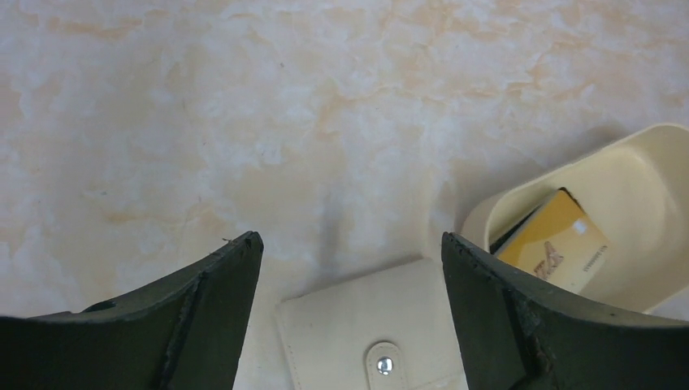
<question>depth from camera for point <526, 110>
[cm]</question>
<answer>About 27.5 centimetres.</answer>
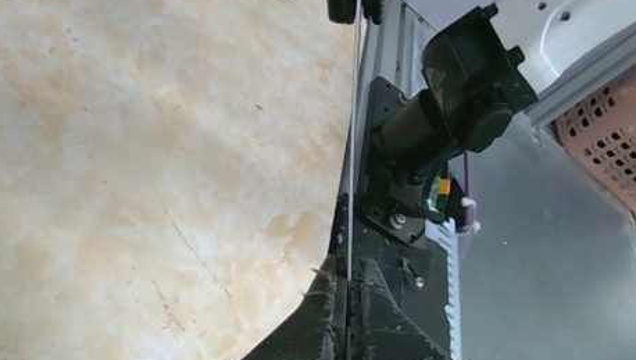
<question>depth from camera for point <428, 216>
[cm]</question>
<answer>About 47.8 centimetres.</answer>
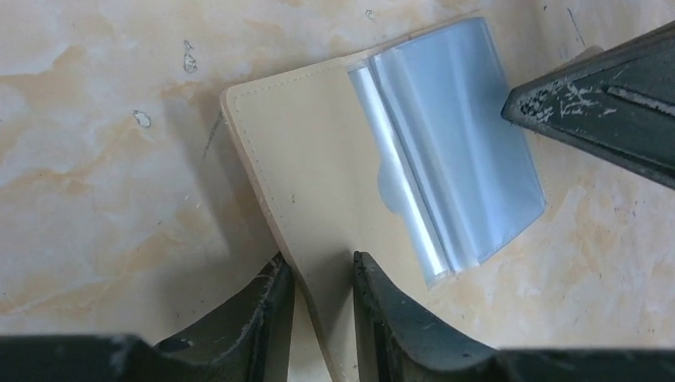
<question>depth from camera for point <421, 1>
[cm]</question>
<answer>About 19.7 centimetres.</answer>
